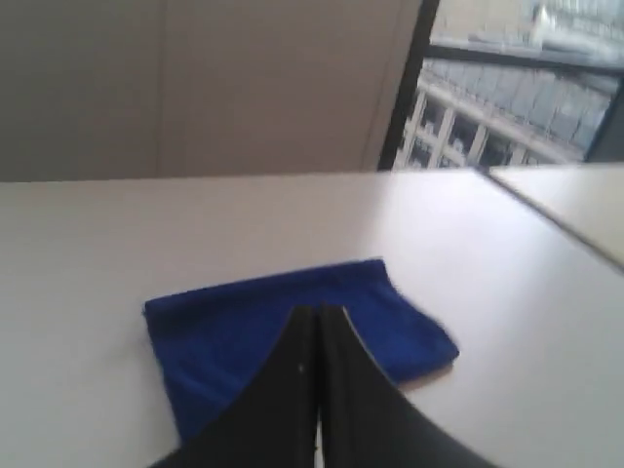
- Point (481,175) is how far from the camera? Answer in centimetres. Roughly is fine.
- 111 centimetres or so.
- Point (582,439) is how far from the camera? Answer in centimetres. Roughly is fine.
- 45 centimetres or so.
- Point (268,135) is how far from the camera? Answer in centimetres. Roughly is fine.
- 120 centimetres or so.
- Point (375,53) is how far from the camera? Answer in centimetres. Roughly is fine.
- 123 centimetres or so.
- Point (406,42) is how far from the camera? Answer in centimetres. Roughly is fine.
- 126 centimetres or so.
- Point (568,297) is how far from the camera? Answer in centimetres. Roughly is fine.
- 69 centimetres or so.
